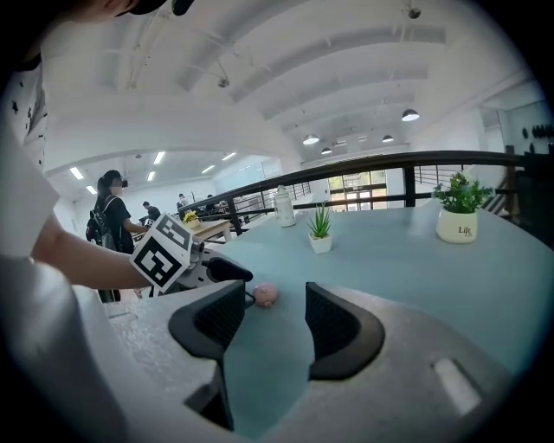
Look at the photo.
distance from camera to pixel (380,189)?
488.5 centimetres.
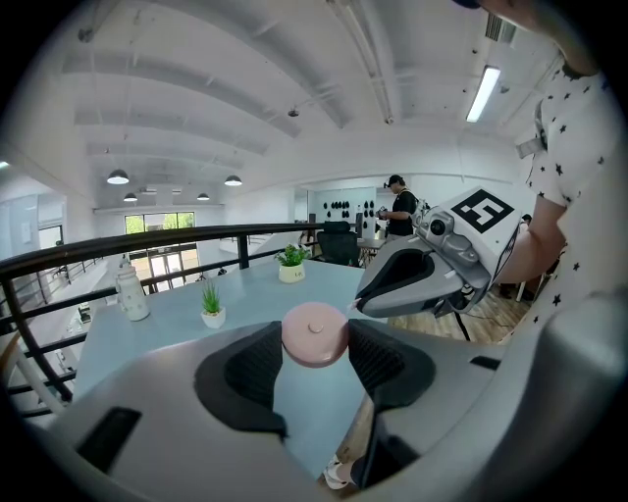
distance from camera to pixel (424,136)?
235.5 centimetres.
